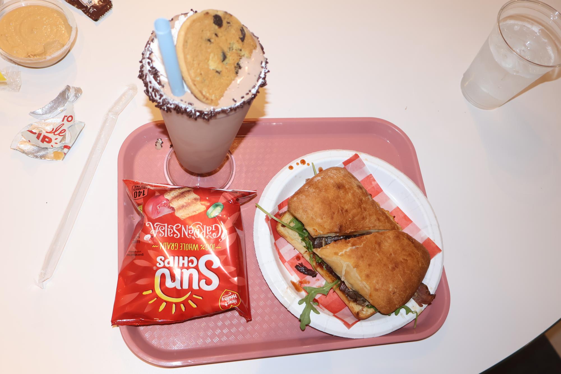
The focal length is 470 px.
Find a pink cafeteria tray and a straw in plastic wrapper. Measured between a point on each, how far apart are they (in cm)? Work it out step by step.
Pink cafeteria tray: pixel (256, 173), depth ~ 59.9 cm
Straw in plastic wrapper: pixel (81, 181), depth ~ 55.3 cm
Offset across the image ~ 20.3 cm
Depth offset = 59.9 - 55.3 = 4.6 cm
Distance = sqrt(offset across the image**2 + depth offset**2) = sqrt(20.3**2 + 4.6**2) = 20.8 cm
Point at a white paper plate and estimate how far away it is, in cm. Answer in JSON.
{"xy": [391, 188], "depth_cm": 60.0}
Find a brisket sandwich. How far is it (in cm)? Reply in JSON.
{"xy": [355, 244], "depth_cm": 54.0}
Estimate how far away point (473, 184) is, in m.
0.631
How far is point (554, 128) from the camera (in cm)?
67.6
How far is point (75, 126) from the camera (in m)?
0.572
